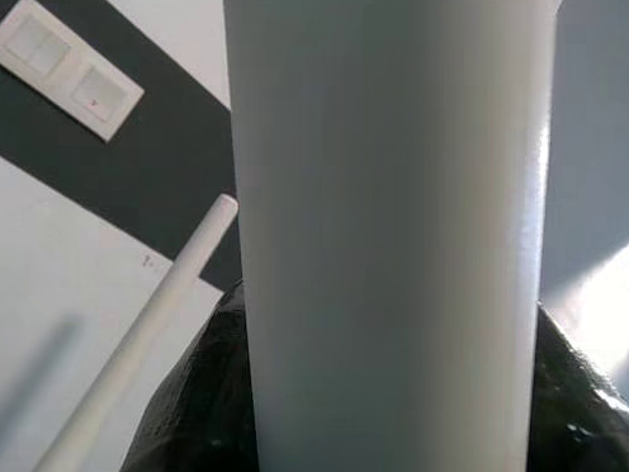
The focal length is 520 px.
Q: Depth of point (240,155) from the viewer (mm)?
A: roughly 65 millimetres
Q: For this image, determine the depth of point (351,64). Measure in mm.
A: roughly 55 millimetres
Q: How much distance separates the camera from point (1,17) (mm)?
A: roughly 490 millimetres
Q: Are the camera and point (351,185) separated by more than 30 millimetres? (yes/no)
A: yes
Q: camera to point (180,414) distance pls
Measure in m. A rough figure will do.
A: roughly 0.06 metres
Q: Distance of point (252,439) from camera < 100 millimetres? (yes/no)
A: yes
